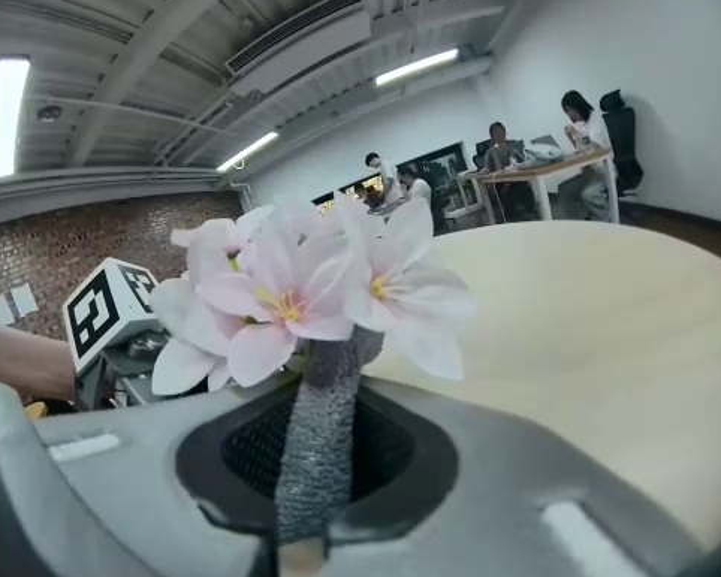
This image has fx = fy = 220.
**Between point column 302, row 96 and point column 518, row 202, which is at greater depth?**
Looking at point column 302, row 96 and point column 518, row 202, the one further back is point column 302, row 96.

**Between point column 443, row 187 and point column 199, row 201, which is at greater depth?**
Looking at point column 443, row 187 and point column 199, row 201, the one further back is point column 443, row 187.

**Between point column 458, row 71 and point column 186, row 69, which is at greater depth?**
Looking at point column 458, row 71 and point column 186, row 69, the one further back is point column 458, row 71.

